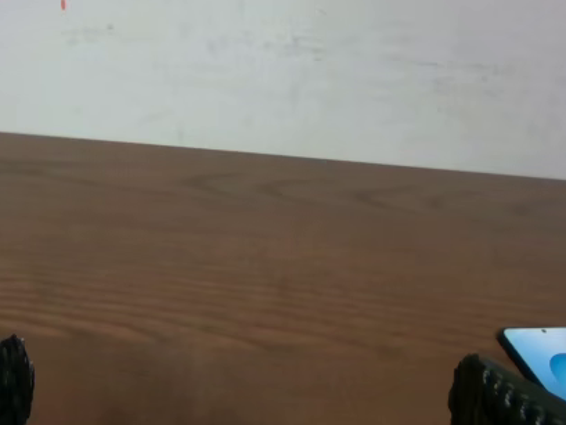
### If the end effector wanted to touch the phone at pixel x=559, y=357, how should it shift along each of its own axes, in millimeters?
right: 233, then down: 160, then forward: 179

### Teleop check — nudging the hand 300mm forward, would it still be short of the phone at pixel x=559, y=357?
no

